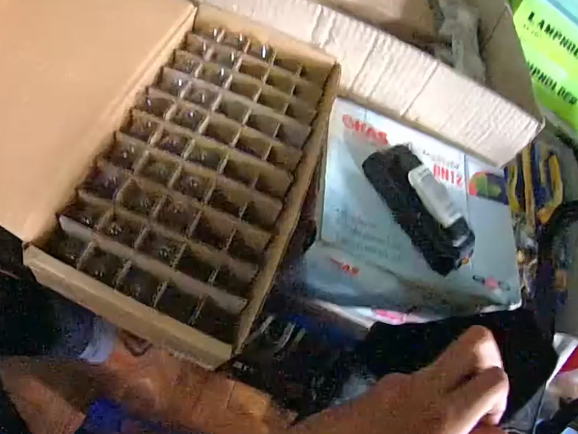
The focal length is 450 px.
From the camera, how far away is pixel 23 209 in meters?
0.227

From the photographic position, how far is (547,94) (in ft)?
1.729

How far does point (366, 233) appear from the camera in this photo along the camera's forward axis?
322 mm

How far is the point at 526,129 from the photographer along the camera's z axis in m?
0.370
